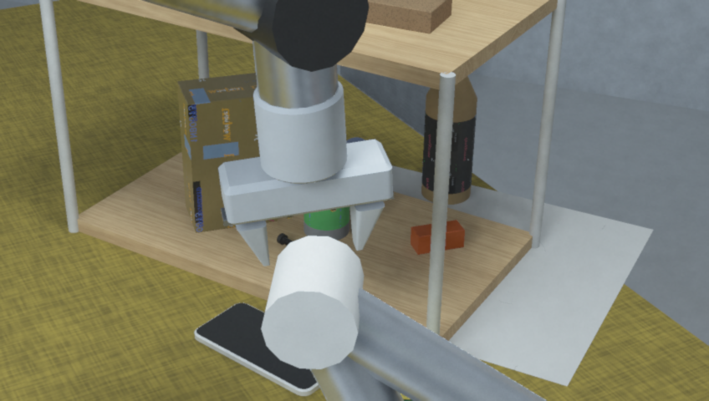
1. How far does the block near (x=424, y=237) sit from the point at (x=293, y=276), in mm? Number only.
639
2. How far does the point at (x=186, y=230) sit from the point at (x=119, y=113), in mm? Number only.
375
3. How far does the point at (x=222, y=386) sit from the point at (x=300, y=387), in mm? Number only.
76
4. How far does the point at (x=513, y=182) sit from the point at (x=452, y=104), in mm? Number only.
2228
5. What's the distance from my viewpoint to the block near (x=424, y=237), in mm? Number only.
1259
